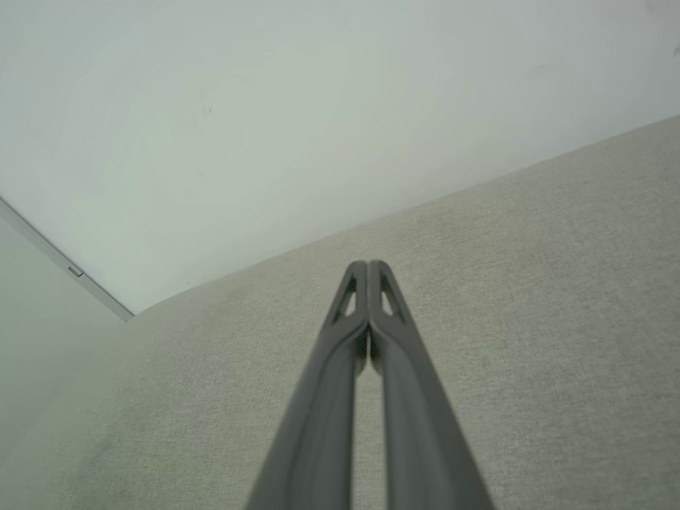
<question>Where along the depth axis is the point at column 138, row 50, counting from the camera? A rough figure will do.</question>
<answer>63 centimeters</answer>
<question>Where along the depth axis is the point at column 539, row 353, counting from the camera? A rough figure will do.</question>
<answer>22 centimeters</answer>
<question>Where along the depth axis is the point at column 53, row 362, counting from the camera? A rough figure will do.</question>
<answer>93 centimeters</answer>
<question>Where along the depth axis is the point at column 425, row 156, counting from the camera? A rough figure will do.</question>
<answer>63 centimeters</answer>
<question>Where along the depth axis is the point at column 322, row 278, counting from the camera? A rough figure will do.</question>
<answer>44 centimeters</answer>
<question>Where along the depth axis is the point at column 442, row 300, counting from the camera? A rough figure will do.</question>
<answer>30 centimeters</answer>
